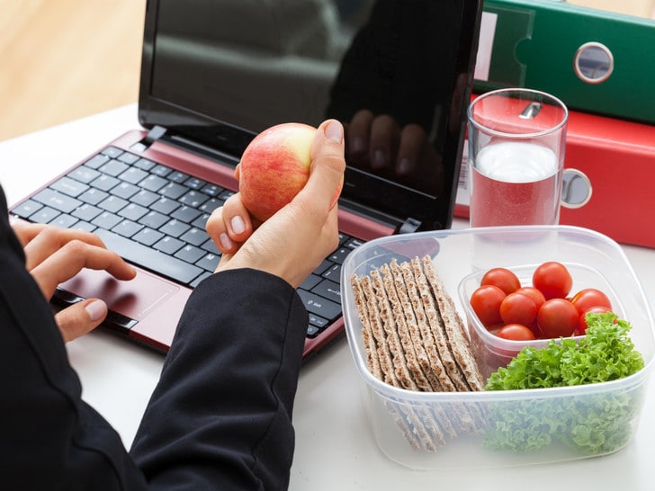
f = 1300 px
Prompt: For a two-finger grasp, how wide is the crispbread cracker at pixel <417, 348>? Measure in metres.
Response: 0.063 m.

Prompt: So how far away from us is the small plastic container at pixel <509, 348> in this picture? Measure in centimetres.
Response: 80.5 cm.

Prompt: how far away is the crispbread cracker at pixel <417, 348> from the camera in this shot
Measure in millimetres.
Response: 793 mm.

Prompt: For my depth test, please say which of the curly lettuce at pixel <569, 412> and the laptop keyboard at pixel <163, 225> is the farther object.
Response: The laptop keyboard.

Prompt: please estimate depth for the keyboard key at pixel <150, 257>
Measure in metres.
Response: 0.943 m.

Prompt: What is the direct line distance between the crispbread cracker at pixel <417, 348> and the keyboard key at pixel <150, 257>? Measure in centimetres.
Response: 24.3 cm.

